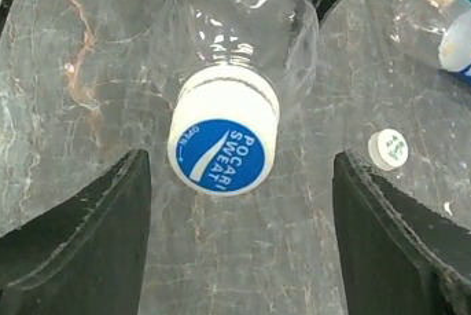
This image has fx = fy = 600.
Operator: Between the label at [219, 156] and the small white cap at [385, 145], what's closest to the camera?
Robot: The closer one is the label.
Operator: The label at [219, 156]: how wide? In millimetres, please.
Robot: 24 millimeters, roughly.
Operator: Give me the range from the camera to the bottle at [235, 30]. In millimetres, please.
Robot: About 194 millimeters from the camera.
